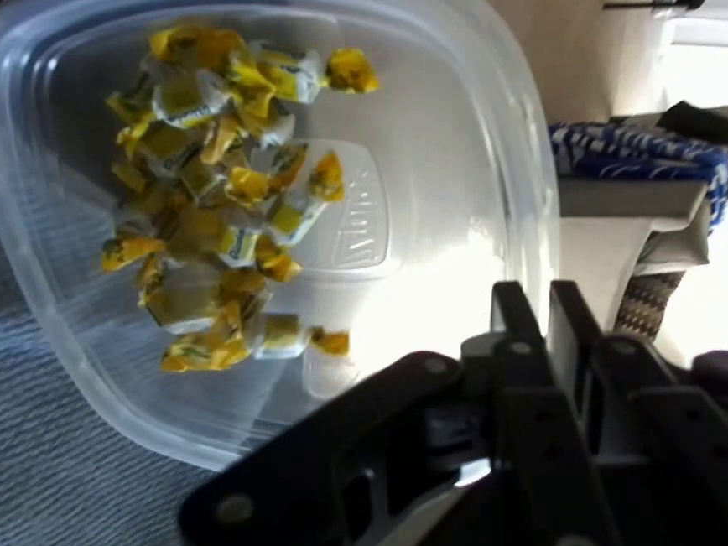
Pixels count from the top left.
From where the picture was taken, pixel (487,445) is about 12.3 centimetres away.
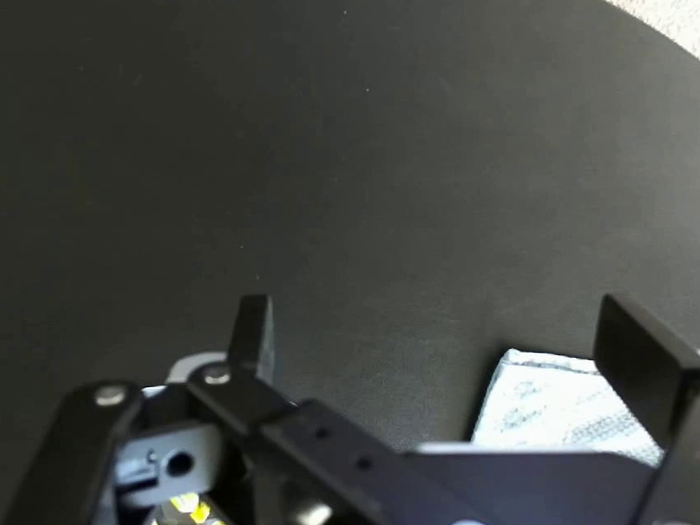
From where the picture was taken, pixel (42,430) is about 40.3 centimetres away.
